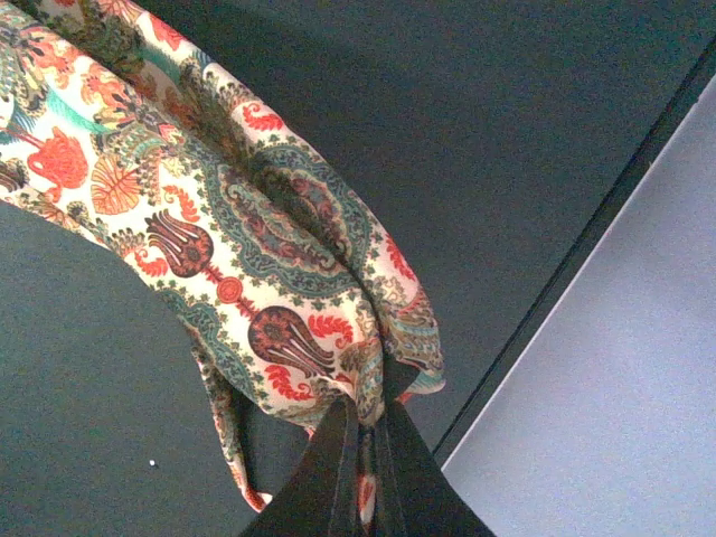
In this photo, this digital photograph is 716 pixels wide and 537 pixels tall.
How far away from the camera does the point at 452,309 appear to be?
191 mm

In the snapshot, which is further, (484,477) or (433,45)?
(484,477)

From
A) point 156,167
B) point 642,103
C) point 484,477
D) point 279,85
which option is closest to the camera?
point 156,167

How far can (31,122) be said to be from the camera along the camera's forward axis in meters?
0.093

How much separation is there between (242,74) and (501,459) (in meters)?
0.218

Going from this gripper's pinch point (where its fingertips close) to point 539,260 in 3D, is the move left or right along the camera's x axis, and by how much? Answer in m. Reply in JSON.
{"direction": "right", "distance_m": 0.078}

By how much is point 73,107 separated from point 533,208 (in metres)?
0.159

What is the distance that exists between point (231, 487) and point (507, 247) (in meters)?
0.172

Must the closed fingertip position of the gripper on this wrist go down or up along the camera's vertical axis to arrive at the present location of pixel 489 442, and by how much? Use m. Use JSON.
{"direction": "down", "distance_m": 0.059}

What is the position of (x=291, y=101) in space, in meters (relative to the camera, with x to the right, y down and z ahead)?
(-0.021, -0.056, 0.146)

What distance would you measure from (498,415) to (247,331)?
183mm

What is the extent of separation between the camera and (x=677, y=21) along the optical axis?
0.156 m

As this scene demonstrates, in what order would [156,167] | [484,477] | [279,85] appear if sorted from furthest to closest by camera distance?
[484,477]
[279,85]
[156,167]

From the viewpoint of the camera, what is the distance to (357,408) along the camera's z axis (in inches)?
3.33

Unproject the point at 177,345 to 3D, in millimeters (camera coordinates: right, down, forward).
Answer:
(-70, 30, 173)

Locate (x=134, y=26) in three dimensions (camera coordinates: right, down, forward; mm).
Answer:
(-52, -58, 102)

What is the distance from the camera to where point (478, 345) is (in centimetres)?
20.2

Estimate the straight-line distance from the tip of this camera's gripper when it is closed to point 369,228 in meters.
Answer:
0.042

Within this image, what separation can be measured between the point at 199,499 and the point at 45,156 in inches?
7.10

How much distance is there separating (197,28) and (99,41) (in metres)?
0.036

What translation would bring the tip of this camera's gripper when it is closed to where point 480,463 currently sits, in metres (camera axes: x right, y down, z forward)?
(0.066, 0.072, 0.141)

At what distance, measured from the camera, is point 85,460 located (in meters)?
0.190

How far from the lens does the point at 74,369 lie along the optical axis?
0.170 m

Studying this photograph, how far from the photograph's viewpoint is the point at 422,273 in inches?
7.12

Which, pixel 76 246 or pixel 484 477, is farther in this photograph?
pixel 484 477

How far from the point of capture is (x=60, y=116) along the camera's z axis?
0.092m
